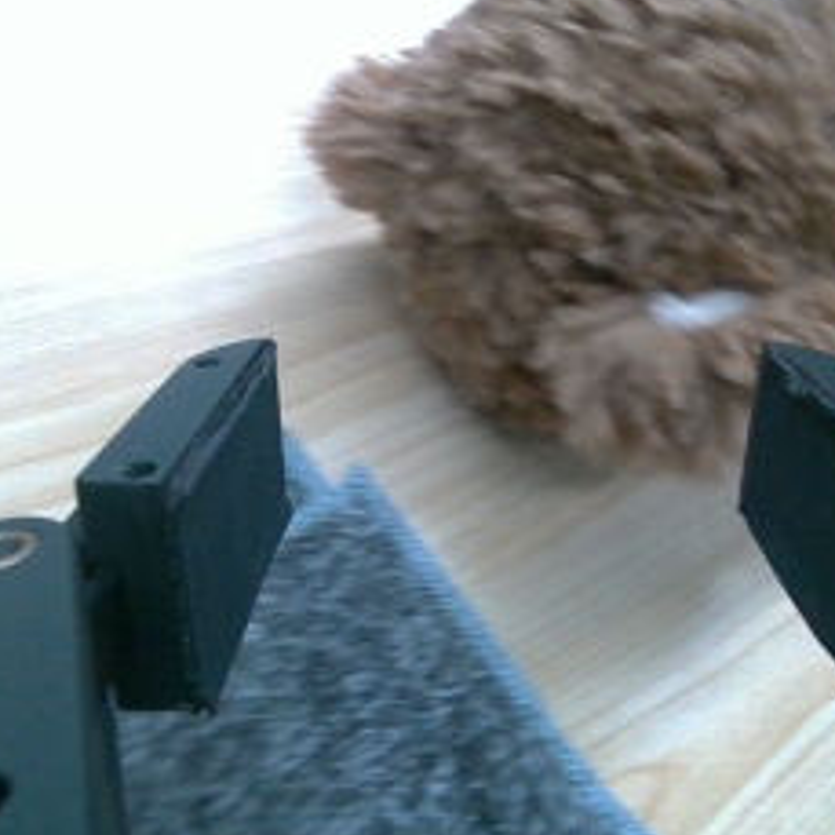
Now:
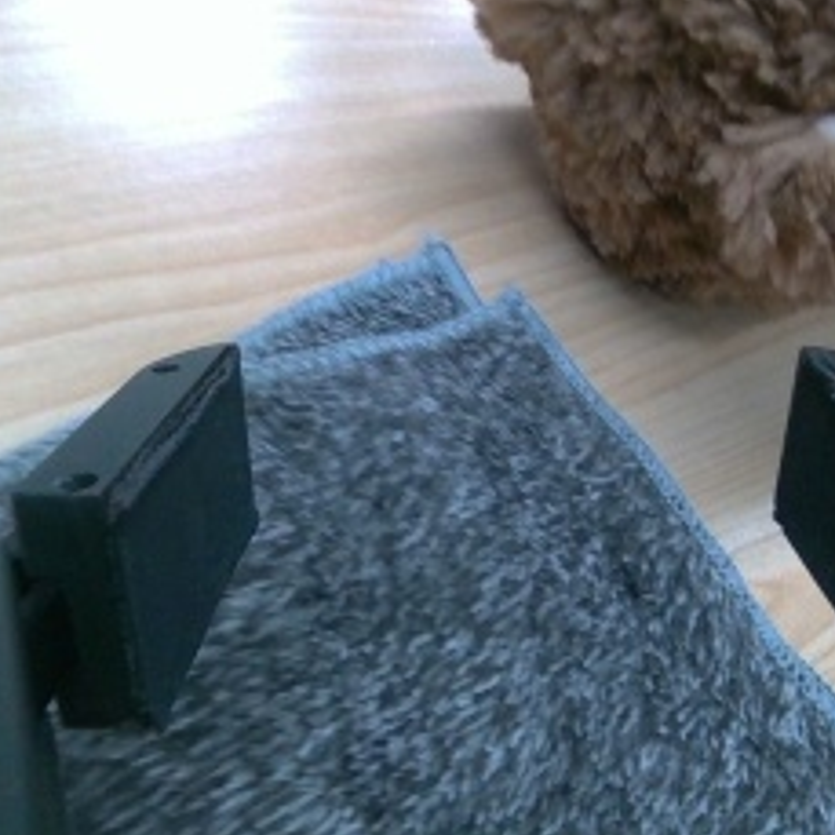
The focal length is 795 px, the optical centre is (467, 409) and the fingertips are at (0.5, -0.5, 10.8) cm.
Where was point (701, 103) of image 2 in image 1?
[536, 278]
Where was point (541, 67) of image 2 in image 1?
[388, 220]
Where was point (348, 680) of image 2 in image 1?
out of view
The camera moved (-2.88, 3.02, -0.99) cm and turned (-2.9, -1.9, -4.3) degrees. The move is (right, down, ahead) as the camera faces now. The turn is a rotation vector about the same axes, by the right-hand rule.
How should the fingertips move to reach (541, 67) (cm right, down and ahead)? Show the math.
Same point in image 1: (388, 220)
Lens distortion: small
With the camera's turn undone = (388, 220) rotated by (2.9, 1.9, 4.3) degrees = (430, 173)
Shift in x = 430 - 541 = -111 px
Pixels from centre = 430 - 467 = -37 px
Depth = (focal length * move right - pixels from centre * move ahead) / shift = (795 * (-2.88) - (-37) * (-0.99)) / (-111) = (-2289.6 - 36.63) / (-111) = -2326.23 / (-111) = 21.0 cm
Right of the camera = (x - centre x) * depth / focal length = (541 - 467) * 21.0 / 795 = 2.0 cm
Down from the camera = (y - centre y) * depth / focal length = (67 - 409) * 21.0 / 795 = -9.0 cm
From the fingertips = (right, down, depth) - fingertips = (2.0, -9.0, 21.0) - (0.5, -0.5, 10.8) = (1.5, -8.5, 10.2) cm
Between the fingers? no
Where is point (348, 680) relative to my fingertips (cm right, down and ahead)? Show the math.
Same point in image 1: out of view, so can't triangulate
Depth ~ 12.8 cm
Right of the camera = (x - centre x) * depth / focal length = (348 - 467) * 12.8 / 795 = -1.9 cm
Down from the camera = (y - centre y) * depth / focal length = (680 - 409) * 12.8 / 795 = 4.4 cm
From the fingertips = (right, down, depth) - fingertips = (-1.9, 4.4, 12.8) - (0.5, -0.5, 10.8) = (-2.4, 4.9, 2.0) cm
Between the fingers? no
